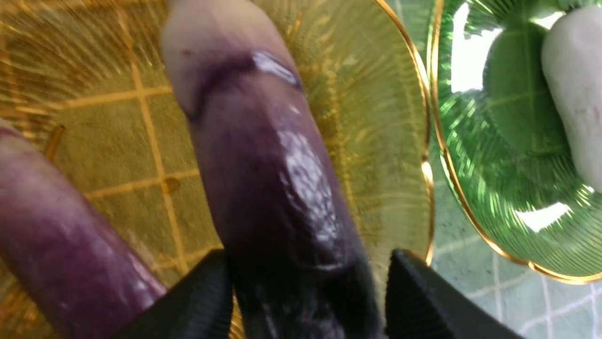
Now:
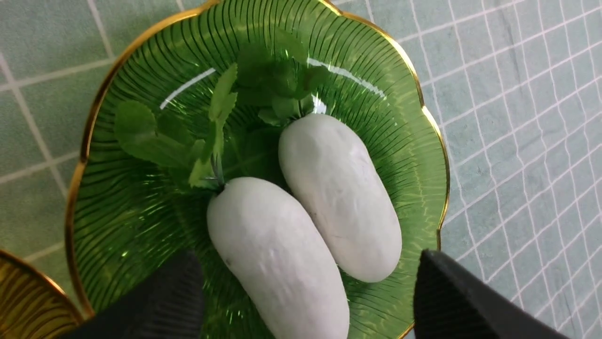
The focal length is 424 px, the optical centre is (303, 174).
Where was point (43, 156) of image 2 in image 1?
out of view
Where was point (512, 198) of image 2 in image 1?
out of view
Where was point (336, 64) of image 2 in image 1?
out of view
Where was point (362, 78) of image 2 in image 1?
out of view
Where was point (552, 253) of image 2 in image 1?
out of view
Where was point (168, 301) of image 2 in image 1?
on the gripper
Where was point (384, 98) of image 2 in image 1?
out of view
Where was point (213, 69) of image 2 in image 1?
out of view
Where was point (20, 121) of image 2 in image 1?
out of view
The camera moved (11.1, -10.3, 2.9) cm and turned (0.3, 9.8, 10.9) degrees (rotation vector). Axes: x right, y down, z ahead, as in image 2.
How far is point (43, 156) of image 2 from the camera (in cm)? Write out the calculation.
Match in image 1: out of view, so can't triangulate
Depth by eye ≈ 20.6 cm
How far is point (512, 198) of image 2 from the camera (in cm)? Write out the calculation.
Match in image 1: out of view, so can't triangulate
Depth by eye ≈ 41.7 cm
